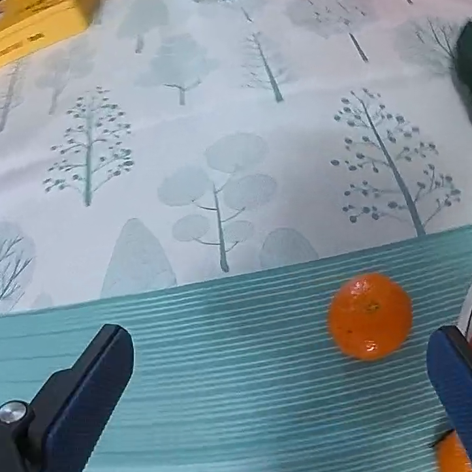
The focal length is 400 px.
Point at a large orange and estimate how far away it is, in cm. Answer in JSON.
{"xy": [369, 311], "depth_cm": 19.5}
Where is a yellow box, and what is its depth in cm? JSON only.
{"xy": [50, 10], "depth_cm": 34.9}
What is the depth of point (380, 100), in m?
0.29
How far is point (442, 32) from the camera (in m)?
0.33
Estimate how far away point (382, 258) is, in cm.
24.2
